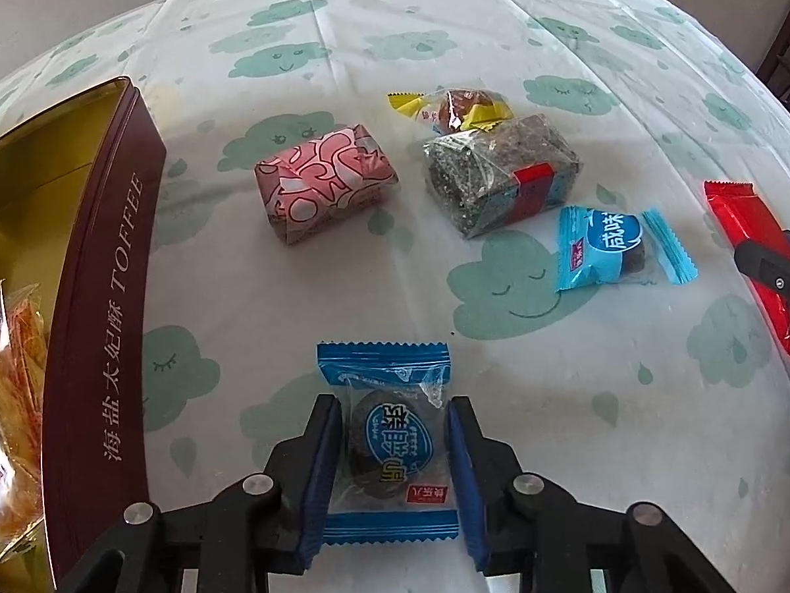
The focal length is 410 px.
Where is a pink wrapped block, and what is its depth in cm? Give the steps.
Pixel: (325, 182)
Opposite edges: (264, 208), (383, 152)
Apparent size = √((383 − 264)² + (208 − 152)²) = 132 px
Actual size ≈ 5.0 cm
Distance from the camera = focal length × actual size ÷ apparent size = 410 × 5.0 ÷ 132 = 15.5 cm
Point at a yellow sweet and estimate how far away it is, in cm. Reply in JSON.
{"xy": [450, 107], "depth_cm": 17.0}
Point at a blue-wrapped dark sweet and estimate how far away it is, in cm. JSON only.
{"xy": [388, 439], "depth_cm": 11.0}
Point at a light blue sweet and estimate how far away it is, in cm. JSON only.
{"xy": [614, 246], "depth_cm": 13.3}
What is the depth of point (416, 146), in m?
0.185
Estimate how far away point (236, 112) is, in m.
0.201
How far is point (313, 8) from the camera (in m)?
0.272
